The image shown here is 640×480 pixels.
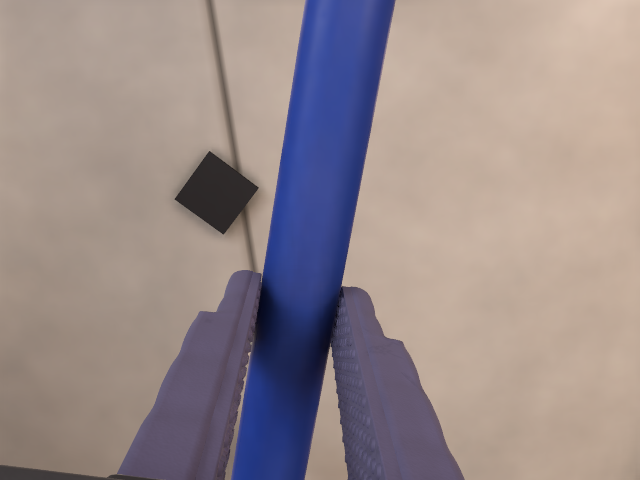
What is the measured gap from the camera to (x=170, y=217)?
0.454 metres

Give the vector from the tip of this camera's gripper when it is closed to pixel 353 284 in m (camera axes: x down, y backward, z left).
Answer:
(0.013, -0.267, -0.039)

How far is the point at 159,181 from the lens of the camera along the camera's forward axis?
44.6cm

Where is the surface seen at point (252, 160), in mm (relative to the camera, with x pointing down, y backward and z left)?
(-66, -444, 56)

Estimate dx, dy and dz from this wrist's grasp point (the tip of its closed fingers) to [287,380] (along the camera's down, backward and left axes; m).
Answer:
(0.026, 0.010, 0.003)

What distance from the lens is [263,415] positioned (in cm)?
20.0

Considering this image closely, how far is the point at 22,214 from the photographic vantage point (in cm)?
45.0

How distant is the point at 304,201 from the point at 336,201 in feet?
0.036

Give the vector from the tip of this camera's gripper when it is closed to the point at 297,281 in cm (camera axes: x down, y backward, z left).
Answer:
(-1.2, 1.8, -0.1)

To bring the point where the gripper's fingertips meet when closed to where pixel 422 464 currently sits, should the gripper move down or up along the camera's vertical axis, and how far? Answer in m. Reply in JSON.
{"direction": "down", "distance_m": 0.017}

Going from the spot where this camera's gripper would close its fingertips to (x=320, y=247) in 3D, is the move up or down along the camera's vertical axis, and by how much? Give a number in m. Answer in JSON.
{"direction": "up", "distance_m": 0.024}

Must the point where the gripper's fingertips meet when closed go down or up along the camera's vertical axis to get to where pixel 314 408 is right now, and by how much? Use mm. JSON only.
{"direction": "down", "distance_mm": 39}

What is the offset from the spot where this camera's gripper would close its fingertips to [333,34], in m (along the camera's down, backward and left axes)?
(-0.092, 0.036, -0.013)

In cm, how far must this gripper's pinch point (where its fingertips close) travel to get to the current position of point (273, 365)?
2.4

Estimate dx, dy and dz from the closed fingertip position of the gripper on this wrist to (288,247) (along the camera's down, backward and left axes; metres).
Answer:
(-0.024, 0.020, 0.002)

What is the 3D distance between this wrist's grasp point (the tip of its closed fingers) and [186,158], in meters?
0.274

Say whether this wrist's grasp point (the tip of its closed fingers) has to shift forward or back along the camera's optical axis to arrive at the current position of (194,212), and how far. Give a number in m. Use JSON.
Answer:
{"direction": "forward", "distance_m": 0.240}

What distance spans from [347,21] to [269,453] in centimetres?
15.7

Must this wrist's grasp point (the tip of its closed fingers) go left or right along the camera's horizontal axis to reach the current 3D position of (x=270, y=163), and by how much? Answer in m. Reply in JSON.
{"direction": "left", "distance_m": 0.032}
